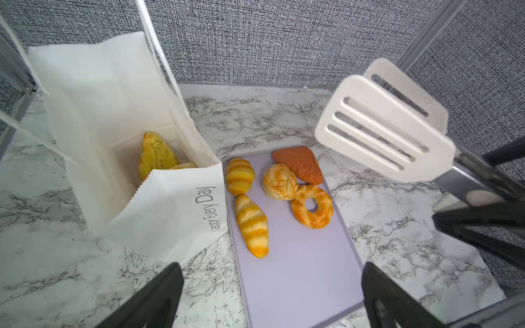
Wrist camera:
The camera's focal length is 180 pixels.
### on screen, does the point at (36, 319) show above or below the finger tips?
below

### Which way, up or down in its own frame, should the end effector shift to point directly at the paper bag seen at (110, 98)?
up

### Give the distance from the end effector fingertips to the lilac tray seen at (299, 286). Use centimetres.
33.5

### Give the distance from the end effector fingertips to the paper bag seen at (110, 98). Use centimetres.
31.4

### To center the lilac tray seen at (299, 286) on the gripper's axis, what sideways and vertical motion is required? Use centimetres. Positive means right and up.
[6.2, -28.2]

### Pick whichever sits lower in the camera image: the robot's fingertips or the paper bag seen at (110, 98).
the robot's fingertips

